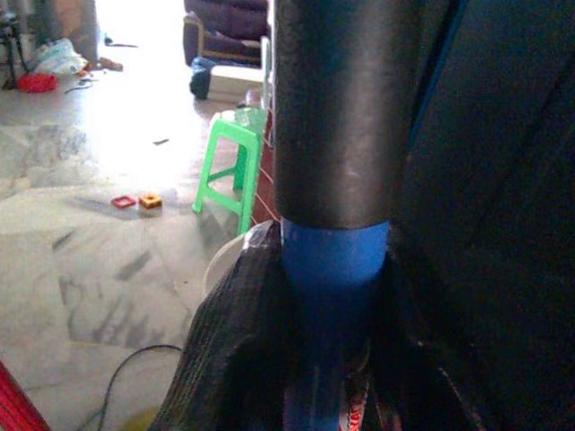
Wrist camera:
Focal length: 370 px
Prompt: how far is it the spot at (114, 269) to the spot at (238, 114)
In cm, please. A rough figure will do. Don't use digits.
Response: sixty-eight centimetres

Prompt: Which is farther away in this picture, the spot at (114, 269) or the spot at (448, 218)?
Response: the spot at (114, 269)

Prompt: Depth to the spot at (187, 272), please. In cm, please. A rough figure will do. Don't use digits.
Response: one hundred fifteen centimetres

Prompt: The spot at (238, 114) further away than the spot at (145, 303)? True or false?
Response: true

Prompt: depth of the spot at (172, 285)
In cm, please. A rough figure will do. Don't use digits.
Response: one hundred ten centimetres

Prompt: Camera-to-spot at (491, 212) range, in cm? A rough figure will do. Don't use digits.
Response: fifty centimetres

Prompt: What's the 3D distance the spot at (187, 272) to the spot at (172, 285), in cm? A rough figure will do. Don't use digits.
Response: seven centimetres

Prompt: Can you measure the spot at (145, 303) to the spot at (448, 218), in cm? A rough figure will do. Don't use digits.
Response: eighty-five centimetres

